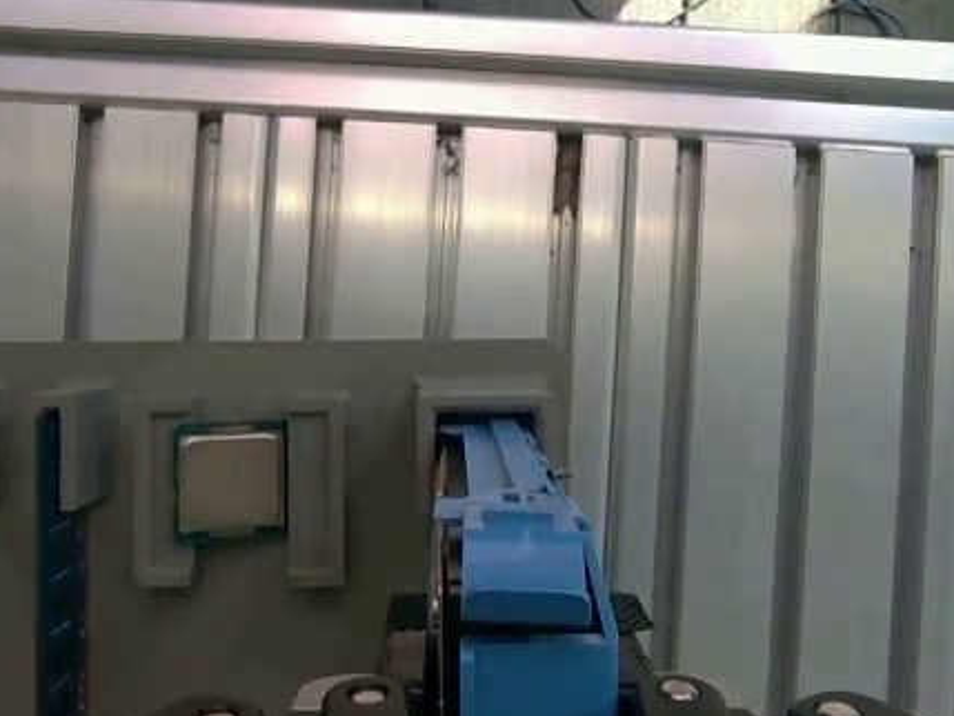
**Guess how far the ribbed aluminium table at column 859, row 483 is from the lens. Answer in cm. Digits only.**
29

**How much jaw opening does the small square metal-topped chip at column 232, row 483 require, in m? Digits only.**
0.03

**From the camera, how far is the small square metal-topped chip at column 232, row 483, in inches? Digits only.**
11

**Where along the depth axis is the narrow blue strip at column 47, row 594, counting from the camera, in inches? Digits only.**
10

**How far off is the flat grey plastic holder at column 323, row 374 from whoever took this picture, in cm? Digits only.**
28

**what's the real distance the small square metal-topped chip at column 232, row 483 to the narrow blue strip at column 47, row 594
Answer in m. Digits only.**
0.06

